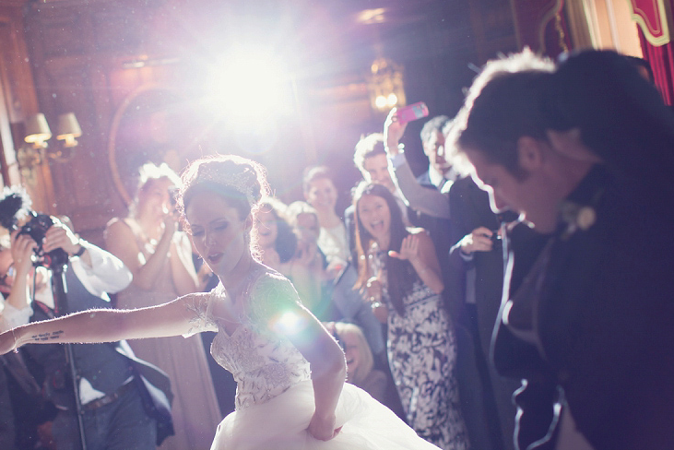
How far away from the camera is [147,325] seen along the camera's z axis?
2028 millimetres

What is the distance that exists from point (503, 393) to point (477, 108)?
2.41 meters

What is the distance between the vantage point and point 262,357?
1.92 meters

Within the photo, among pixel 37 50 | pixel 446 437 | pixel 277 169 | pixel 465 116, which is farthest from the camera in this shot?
pixel 277 169

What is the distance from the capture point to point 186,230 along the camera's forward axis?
6.72 feet

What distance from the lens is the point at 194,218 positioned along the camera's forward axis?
1.94m

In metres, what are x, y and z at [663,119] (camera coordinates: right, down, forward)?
(0.46, -0.15, 1.01)

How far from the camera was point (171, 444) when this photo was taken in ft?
11.2

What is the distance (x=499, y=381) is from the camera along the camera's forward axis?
321 centimetres

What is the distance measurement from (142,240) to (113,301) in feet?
1.12

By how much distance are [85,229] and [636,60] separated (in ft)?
15.7

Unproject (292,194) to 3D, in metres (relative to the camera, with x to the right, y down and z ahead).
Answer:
(-0.41, -0.28, 6.33)

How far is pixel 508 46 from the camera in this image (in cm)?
640

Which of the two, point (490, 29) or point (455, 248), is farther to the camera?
point (490, 29)

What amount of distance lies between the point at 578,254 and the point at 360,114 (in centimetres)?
578

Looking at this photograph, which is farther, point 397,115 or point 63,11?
point 63,11

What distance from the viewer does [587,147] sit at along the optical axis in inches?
39.4

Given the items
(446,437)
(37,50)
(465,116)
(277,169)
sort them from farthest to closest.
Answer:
(277,169)
(37,50)
(446,437)
(465,116)

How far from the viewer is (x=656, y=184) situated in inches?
39.1

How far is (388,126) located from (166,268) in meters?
1.35

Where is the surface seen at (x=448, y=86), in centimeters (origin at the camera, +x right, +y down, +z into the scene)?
(104, -130, 653)

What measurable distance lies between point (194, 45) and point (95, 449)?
12.6 ft

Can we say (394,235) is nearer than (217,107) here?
Yes
